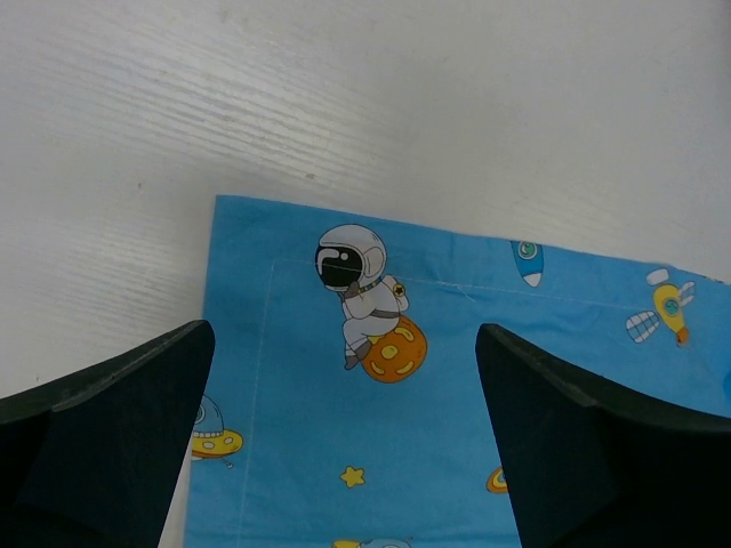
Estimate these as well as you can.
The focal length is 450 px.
[request] the placemat near (x=457, y=388) further than 100 millimeters from cam
True or false?
[reply] true
[request] How far back from the lens is the surface at (x=123, y=339) in millimeters?
[reply] The surface at (x=123, y=339) sits 201 millimeters from the camera.
[request] Find out if the surface at (x=679, y=236) is farther than 120 millimeters from the camera
True or false?
[reply] true
[request] how much farther is the surface at (x=709, y=214) compared to the surface at (x=147, y=251)
Report lengths in millimeters.
[reply] Subtracting the depth of the surface at (x=147, y=251) from that of the surface at (x=709, y=214) gives 76 millimeters.
